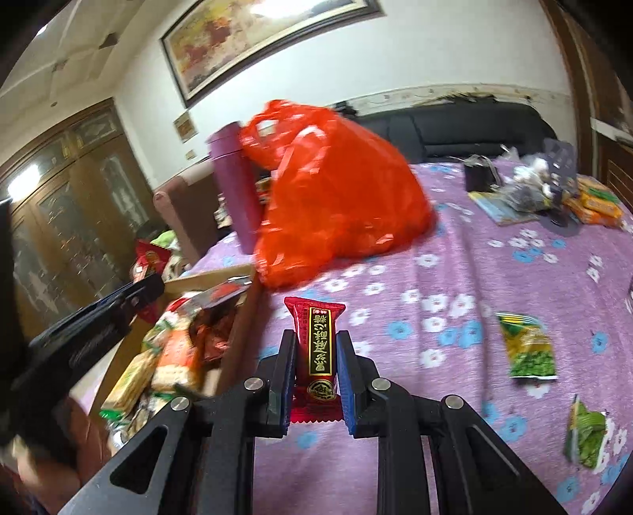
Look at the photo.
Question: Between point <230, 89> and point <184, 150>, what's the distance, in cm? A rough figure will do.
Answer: 98

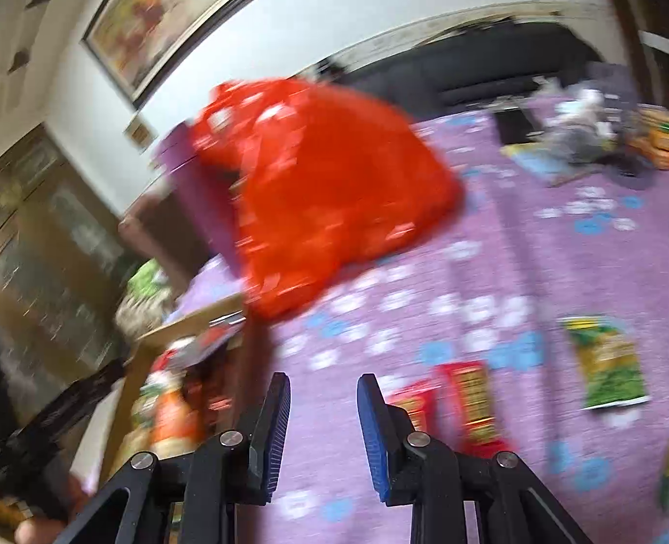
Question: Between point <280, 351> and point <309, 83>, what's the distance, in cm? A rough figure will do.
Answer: 26

